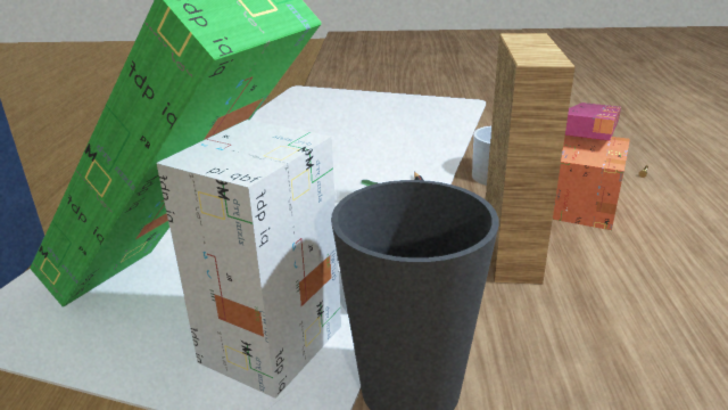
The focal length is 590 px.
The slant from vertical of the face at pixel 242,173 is 90 degrees.
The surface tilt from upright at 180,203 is 0 degrees.
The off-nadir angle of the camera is 62 degrees.
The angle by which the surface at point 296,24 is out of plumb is 46 degrees.
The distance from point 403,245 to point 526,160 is 0.11 m.
